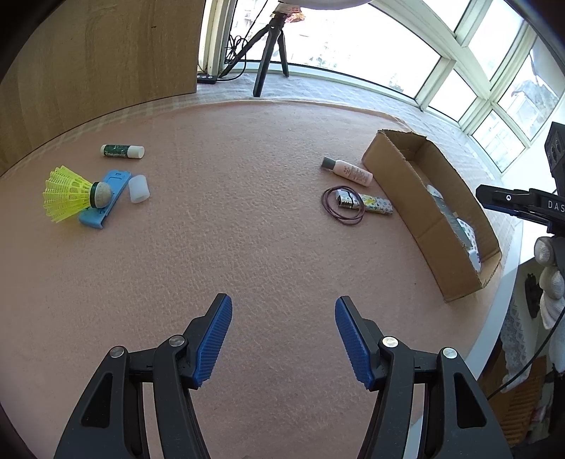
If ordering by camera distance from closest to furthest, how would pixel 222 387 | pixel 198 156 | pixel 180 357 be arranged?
1. pixel 180 357
2. pixel 222 387
3. pixel 198 156

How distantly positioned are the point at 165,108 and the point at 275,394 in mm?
453

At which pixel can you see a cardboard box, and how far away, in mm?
(405, 183), 263 mm

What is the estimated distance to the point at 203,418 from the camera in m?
0.125

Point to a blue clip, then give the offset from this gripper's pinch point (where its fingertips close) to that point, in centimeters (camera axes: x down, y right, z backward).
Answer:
(118, 181), offset (-10.7, -20.3, -7.3)

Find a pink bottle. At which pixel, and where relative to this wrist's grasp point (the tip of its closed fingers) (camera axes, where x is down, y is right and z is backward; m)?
(349, 172), offset (-0.130, 0.092, -0.156)

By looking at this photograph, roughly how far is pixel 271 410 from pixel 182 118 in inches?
15.90

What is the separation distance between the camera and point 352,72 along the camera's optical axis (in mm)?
572

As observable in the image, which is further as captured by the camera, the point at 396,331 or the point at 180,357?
the point at 396,331

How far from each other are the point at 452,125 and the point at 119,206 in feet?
5.367

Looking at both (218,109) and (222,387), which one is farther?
(218,109)

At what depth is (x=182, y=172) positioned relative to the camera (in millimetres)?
237

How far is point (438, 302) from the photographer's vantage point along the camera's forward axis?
0.237m

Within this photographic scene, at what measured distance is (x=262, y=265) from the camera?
0.677 ft

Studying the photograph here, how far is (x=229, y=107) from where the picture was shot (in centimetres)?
32.8

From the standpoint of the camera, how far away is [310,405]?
0.496ft

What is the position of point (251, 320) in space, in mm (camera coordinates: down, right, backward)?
(69, -28, -179)

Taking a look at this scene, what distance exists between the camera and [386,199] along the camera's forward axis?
0.286 meters

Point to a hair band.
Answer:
(342, 205)

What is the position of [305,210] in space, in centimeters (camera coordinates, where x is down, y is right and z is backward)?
(-3.4, 2.5, -25.1)

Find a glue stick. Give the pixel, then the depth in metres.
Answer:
(122, 151), 0.216 metres

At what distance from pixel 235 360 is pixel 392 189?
297mm

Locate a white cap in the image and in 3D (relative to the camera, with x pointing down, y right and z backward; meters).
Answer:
(139, 183), at (-0.064, -0.163, -0.201)
